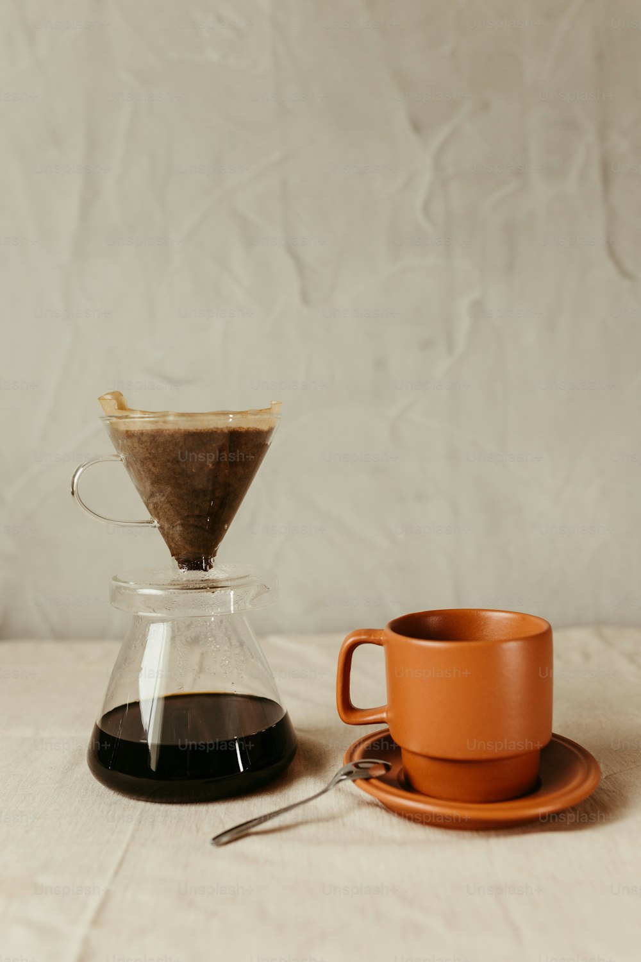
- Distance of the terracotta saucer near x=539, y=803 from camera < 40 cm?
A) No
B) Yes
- A
